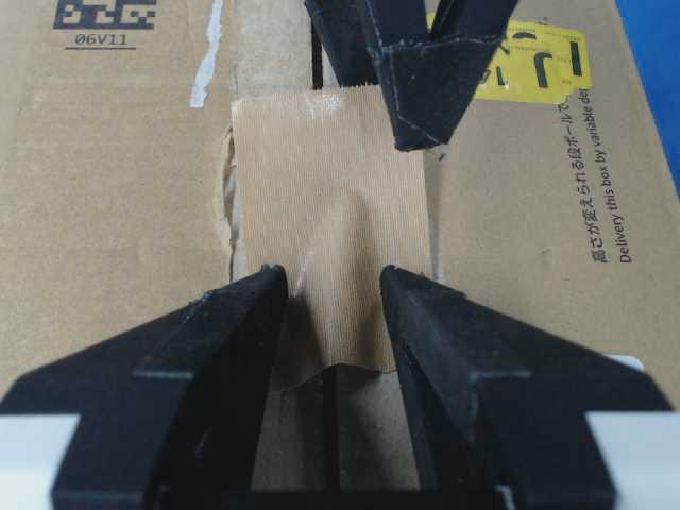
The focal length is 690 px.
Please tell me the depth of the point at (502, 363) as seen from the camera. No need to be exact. Approx. 10 cm
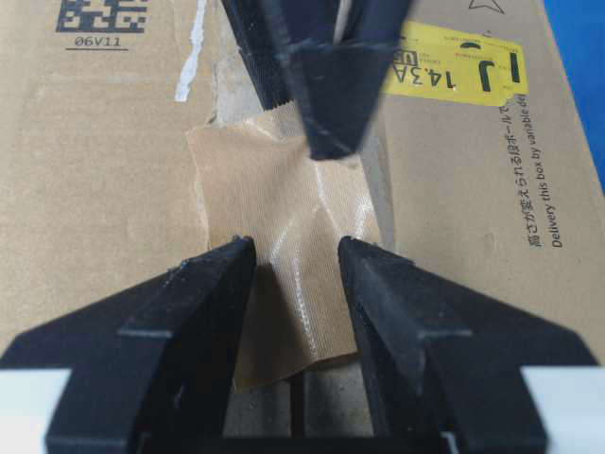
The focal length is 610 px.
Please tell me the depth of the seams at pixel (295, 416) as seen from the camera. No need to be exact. Approx. 16 cm
